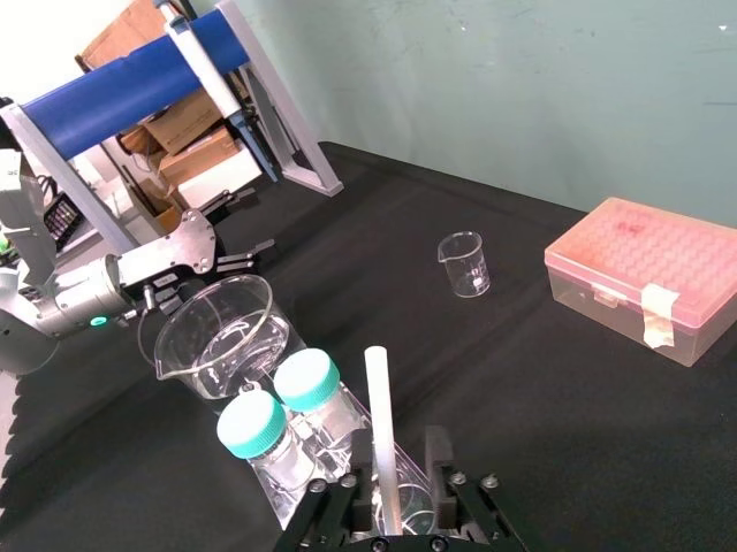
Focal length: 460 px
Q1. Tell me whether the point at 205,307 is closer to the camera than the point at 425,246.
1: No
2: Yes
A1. 2

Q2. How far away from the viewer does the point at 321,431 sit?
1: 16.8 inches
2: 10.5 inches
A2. 2

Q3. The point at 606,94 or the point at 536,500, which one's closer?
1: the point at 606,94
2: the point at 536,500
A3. 2

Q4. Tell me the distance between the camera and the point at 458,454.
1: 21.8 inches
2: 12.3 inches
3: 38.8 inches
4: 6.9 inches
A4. 2

